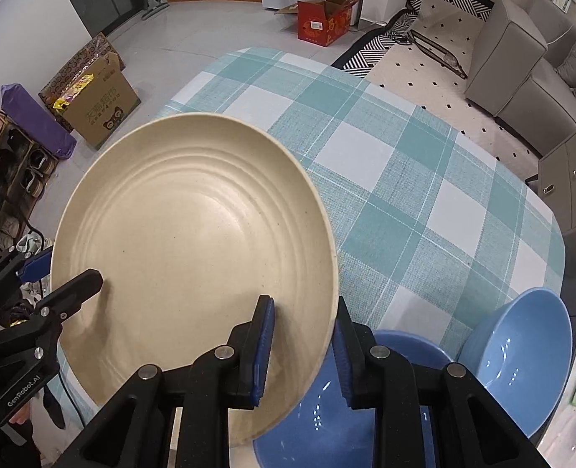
The spot at pixel (220, 335) lies at roughly 12.6 cm from the camera.
The difference in camera distance, the spot at pixel (365, 240) minus the spot at pixel (407, 444), is 20.5 cm.
Comparing the spot at pixel (222, 109) and the spot at pixel (461, 219), the more distant object is the spot at pixel (222, 109).
From the viewpoint of this photo, the spot at pixel (423, 273) is 23.0 cm away.
The spot at pixel (317, 229) and the spot at pixel (220, 335) sit about 7.6 cm from each other.
The spot at pixel (317, 229) lies at roughly 11.6 cm from the camera.
Taking depth into account, the spot at pixel (222, 109) and the spot at pixel (423, 273) are 30.8 cm apart.
